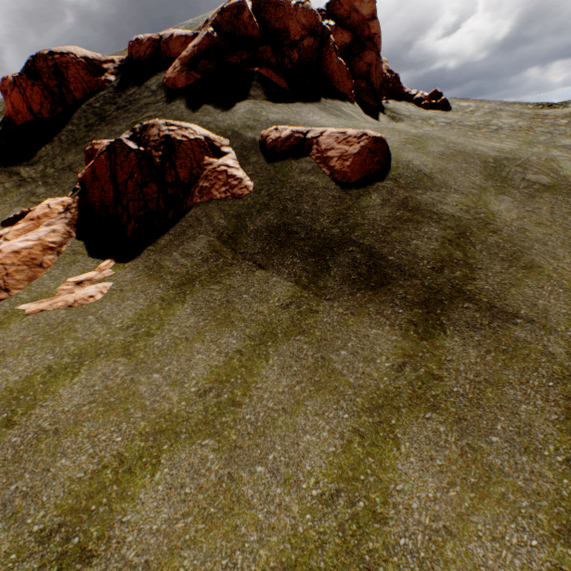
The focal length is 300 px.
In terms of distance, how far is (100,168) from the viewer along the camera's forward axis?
1178 cm

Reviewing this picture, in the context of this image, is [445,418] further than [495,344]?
No

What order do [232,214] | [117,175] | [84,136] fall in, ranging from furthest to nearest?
1. [84,136]
2. [117,175]
3. [232,214]

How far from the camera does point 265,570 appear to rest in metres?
4.12

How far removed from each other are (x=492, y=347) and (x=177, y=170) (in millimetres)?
11437

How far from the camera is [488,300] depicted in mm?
7425

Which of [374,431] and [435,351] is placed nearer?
[374,431]

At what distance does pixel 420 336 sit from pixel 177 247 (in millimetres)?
7852

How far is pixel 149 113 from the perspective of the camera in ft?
50.2

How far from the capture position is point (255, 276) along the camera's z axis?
891 cm

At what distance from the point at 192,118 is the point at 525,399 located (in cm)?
1581

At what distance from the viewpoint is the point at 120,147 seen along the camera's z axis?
11.4 metres

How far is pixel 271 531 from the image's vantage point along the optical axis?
4.49 m

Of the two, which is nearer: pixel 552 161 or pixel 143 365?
pixel 143 365

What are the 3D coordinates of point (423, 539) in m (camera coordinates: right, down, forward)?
(2.05, 3.78, 4.42)

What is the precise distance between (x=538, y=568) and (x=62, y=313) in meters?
11.1

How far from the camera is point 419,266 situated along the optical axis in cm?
813

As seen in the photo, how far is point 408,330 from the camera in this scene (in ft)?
23.7

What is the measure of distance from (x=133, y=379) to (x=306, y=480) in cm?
426

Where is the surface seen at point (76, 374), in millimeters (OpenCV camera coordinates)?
(-4720, 2019, 6710)

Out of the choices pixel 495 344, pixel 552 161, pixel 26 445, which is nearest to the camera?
pixel 26 445

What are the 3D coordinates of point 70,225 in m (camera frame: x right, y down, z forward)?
(-8.18, -2.29, 11.28)

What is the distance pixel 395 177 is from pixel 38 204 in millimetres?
15286
